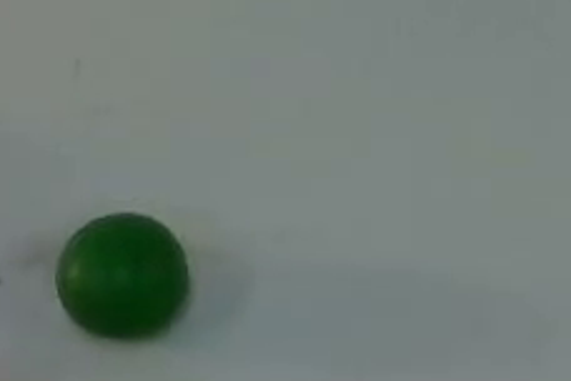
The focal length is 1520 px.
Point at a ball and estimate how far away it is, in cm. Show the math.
Pixel: (123, 279)
Opposite edges: (56, 275), (189, 275)
Span in pixels = 189 - 56 = 133 px
Real span ≈ 4.5 cm
Depth = focal length × real span / span in pixels = 1520 × 4.5 / 133 = 51.4 cm
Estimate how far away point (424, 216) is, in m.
0.567
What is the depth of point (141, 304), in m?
0.513
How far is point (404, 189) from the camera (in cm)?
57.5
